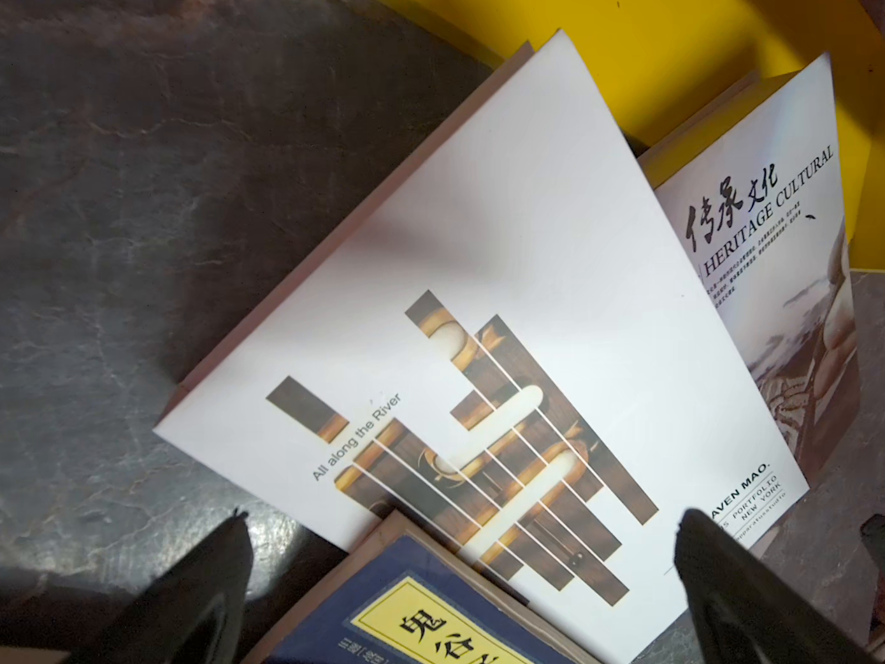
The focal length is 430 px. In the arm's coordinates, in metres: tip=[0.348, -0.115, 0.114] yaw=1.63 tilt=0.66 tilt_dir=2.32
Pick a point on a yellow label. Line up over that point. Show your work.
Yellow label: pixel (411, 619)
Going straight down, the gripper lands at: (364, 427)
Gap right in the picture ~ 0.023 m
Gap up in the picture ~ -0.087 m
Picture right, in the arm's axes = (cos(yaw), sin(yaw)) = (cos(1.63), sin(1.63)) = (-0.059, 0.998)
Picture up, in the arm's axes = (-sin(yaw), cos(yaw)) = (-0.998, -0.059)
Move = gap right * picture right + gap up * picture up = 0.023 * (-0.059, 0.998) + (-0.087) * (-0.998, -0.059) = (0.085, 0.028) m
Goal = tip + move = (0.348, -0.115) + (0.085, 0.028) = (0.433, -0.087) m
Length of the move = sqrt(0.085**2 + 0.028**2) = 0.089 m
Already lined up (within 0.02 m)? 0.089 >= 0.02, so no
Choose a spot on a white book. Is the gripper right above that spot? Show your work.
White book: pixel (488, 369)
Going straight down, the gripper lands at: (364, 427)
Gap right in the picture ~ 0.044 m
Gap up in the picture ~ 0.017 m
Picture right, in the arm's axes = (cos(yaw), sin(yaw)) = (cos(1.63), sin(1.63)) = (-0.059, 0.998)
Picture up, in the arm's axes = (-sin(yaw), cos(yaw)) = (-0.998, -0.059)
Move = gap right * picture right + gap up * picture up = 0.044 * (-0.059, 0.998) + 0.017 * (-0.998, -0.059) = (-0.020, 0.043) m
Goal = tip + move = (0.348, -0.115) + (-0.020, 0.043) = (0.328, -0.072) m
Length of the move = sqrt((-0.020)**2 + 0.043**2) = 0.047 m
Lined up (within 0.02 m)? 0.047 >= 0.02, so no
